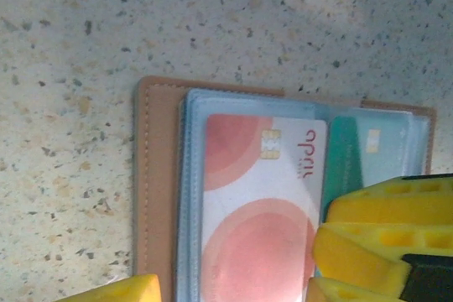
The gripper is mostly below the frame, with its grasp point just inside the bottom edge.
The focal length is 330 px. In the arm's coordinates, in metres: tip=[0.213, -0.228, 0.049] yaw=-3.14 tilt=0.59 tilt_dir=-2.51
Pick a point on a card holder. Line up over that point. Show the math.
Card holder: at (157, 183)
Going straight down, the gripper lands at: (194, 258)
Offset right in the picture ≈ -0.011 m
Offset up in the picture ≈ 0.027 m
Picture right, in the arm's axes = (cos(yaw), sin(yaw)) = (cos(-3.14), sin(-3.14)) = (-1.000, -0.002)
Picture up, in the arm's axes = (-sin(yaw), cos(yaw)) = (0.002, -1.000)
Move = offset right × picture right + offset up × picture up = -0.011 × (-1.000, -0.002) + 0.027 × (0.002, -1.000) = (0.011, -0.027) m
Goal = tip + move = (0.213, -0.228) + (0.011, -0.027) = (0.224, -0.255) m
Length of the move = √(0.011² + (-0.027)²) = 0.029 m
Lined up to begin with (within 0.02 m)? 0.029 ≥ 0.02, so no
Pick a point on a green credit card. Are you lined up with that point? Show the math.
Green credit card: at (362, 153)
Going straight down, the gripper lands at: (194, 258)
Offset right in the picture ≈ 0.081 m
Offset up in the picture ≈ 0.035 m
Picture right, in the arm's axes = (cos(yaw), sin(yaw)) = (cos(-3.14), sin(-3.14)) = (-1.000, -0.002)
Picture up, in the arm's axes = (-sin(yaw), cos(yaw)) = (0.002, -1.000)
Move = offset right × picture right + offset up × picture up = 0.081 × (-1.000, -0.002) + 0.035 × (0.002, -1.000) = (-0.081, -0.035) m
Goal = tip + move = (0.213, -0.228) + (-0.081, -0.035) = (0.132, -0.263) m
Length of the move = √((-0.081)² + (-0.035)²) = 0.088 m
Lined up (within 0.02 m)? 0.088 ≥ 0.02, so no
